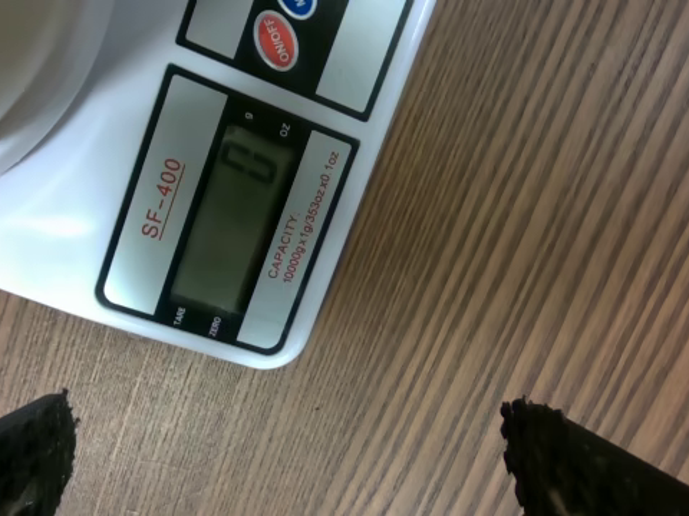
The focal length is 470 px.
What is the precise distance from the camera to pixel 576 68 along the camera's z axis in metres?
0.15

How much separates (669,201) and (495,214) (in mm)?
60

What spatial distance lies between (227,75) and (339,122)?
33 mm

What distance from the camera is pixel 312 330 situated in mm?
155

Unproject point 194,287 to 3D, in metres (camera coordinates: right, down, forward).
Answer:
(-0.043, 0.008, 0.129)

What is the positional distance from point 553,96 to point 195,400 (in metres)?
0.15

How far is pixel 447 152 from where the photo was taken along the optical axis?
153 mm

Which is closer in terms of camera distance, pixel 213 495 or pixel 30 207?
pixel 30 207

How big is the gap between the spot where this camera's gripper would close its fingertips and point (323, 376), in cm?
6.3

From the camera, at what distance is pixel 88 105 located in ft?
0.38

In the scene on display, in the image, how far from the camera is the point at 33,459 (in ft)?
0.25

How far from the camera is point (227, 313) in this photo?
0.13 metres

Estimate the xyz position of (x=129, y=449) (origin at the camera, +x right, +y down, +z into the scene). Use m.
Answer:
(-0.073, 0.065, 0.152)

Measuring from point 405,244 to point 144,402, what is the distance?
4.01 inches

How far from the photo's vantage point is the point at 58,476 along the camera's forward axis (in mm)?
86

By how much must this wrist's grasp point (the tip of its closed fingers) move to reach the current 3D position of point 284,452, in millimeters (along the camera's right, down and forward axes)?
(-11, 33, 65)

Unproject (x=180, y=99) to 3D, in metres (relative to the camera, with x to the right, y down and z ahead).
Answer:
(-0.044, -0.042, 0.120)

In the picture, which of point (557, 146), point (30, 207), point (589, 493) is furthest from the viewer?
point (557, 146)

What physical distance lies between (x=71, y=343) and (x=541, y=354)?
159mm

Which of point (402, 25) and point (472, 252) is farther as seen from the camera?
point (472, 252)

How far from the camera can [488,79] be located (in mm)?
152

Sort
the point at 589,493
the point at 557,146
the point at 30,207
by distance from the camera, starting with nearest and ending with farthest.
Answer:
the point at 589,493
the point at 30,207
the point at 557,146

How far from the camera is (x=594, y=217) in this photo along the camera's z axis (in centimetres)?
16.3

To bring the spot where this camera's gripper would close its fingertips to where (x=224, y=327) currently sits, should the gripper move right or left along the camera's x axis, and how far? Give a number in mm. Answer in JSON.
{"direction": "left", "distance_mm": 25}

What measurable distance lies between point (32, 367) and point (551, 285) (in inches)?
6.92

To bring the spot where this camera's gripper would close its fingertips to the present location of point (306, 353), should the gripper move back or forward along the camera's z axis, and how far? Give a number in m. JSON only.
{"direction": "forward", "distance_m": 0.061}

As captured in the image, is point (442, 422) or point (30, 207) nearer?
point (30, 207)
